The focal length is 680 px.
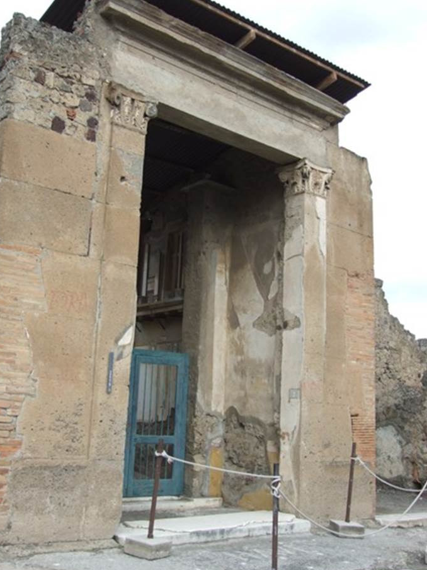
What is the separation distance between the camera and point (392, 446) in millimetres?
13125

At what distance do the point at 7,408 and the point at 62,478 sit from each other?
936mm

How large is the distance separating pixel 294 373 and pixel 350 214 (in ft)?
8.97

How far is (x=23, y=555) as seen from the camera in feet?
21.0

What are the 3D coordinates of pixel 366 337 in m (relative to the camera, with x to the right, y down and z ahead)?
(2.33, 0.79, 10.33)

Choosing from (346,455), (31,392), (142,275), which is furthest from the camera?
(142,275)

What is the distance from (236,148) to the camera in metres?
11.5

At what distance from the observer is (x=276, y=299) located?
33.4 feet

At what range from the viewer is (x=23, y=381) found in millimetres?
6793

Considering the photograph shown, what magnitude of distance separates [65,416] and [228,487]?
161 inches

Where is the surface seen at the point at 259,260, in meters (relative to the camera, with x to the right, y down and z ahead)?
(0.73, -0.38, 10.67)

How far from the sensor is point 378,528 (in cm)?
953

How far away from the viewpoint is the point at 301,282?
9.69m

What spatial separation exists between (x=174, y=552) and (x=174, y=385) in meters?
3.86

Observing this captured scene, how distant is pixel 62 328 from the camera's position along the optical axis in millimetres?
7155

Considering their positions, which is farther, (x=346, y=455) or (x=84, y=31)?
(x=346, y=455)

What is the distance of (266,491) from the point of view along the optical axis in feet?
31.9

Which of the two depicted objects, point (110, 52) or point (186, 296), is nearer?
point (110, 52)

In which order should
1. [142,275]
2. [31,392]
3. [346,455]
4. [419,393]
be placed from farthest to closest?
[419,393] > [142,275] > [346,455] > [31,392]

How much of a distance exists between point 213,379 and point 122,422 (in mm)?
3368

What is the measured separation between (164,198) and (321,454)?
5.68 m

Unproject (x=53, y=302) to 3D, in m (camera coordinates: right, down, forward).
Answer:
(-1.69, 0.19, 7.12)

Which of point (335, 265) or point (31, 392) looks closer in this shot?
point (31, 392)
